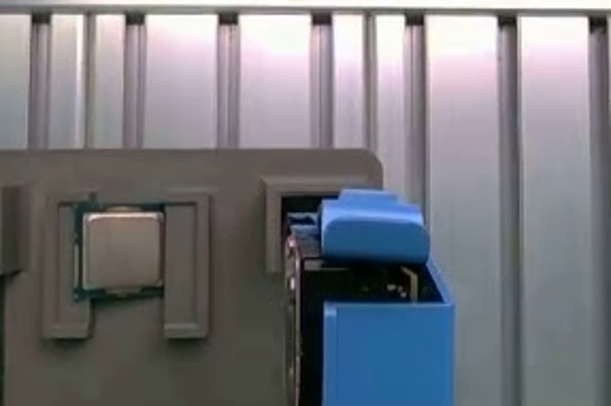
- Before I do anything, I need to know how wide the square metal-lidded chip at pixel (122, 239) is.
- Just about 3.1 centimeters.
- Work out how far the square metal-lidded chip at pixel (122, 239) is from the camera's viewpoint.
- 33.3 centimeters from the camera.
